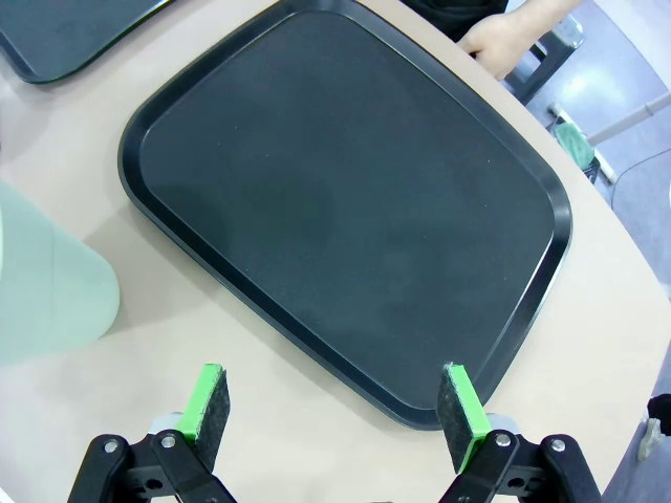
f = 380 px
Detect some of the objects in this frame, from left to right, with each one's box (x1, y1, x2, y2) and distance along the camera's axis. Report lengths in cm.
1. light green cup: [0, 181, 120, 365], 13.1 cm
2. black plastic tray: [120, 0, 571, 429], 27.7 cm
3. gray stool: [505, 16, 584, 105], 109.1 cm
4. green cloth: [553, 123, 594, 171], 134.9 cm

